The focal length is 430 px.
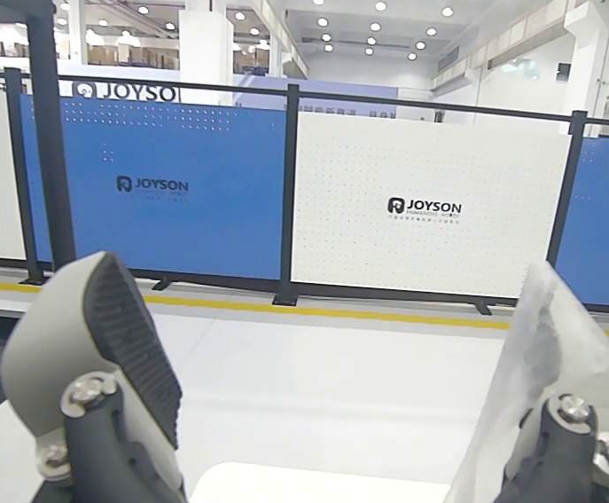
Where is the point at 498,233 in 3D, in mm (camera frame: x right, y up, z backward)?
(1062, 98, -2256)

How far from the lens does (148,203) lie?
238.7 cm

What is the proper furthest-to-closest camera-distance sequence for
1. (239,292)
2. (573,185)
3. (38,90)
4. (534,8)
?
(534,8) > (239,292) > (573,185) > (38,90)

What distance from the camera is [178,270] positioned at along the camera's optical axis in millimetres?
2490

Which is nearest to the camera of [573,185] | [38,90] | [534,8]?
[38,90]

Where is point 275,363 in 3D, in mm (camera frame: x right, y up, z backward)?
(-125, -488, -1851)

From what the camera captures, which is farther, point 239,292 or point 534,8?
point 534,8

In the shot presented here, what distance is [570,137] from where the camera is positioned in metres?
2.084

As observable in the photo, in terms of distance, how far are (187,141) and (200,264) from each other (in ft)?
2.236

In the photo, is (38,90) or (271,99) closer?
(38,90)

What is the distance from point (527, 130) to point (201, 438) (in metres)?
2.054

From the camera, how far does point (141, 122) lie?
2270mm

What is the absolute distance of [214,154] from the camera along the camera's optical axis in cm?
228.1

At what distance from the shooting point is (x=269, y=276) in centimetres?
245.2

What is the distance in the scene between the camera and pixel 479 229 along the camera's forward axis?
226.1cm

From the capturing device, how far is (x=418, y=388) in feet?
5.573

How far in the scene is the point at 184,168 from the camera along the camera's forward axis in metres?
2.316

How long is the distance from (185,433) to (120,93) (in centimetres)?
177.0

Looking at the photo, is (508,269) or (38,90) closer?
(38,90)

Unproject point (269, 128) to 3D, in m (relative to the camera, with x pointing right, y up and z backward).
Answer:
(-0.175, 0.635, -2.216)

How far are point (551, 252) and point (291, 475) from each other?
227.1 cm

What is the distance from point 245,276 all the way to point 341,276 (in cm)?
55.0

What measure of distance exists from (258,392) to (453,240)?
134.0cm
